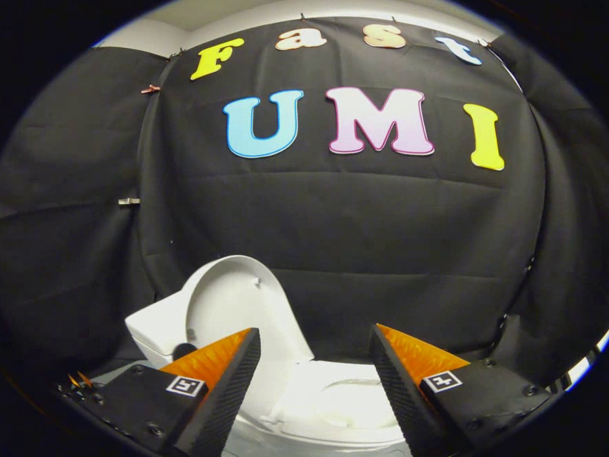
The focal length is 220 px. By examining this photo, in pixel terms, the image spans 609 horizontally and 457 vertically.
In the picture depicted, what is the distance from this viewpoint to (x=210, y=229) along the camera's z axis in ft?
2.826

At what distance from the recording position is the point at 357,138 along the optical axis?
0.713m

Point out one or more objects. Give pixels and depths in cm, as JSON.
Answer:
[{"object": "white toilet", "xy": [336, 405], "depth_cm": 40.4}]

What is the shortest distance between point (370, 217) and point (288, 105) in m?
0.572

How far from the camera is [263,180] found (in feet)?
2.619

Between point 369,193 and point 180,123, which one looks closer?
point 369,193

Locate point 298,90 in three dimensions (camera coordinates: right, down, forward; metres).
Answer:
(-0.031, -0.623, 0.720)

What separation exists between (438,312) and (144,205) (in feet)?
4.616

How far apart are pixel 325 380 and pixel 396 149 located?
2.847 feet

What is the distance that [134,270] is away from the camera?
85.6 centimetres

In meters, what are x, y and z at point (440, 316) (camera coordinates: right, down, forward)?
(0.571, 0.414, 0.747)

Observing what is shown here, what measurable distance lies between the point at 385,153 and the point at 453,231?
1.353 feet

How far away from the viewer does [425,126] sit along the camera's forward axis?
65.3 centimetres

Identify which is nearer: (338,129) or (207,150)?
(338,129)

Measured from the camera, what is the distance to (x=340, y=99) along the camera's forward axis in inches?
27.39

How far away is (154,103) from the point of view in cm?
79.9

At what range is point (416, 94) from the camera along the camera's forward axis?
629 millimetres
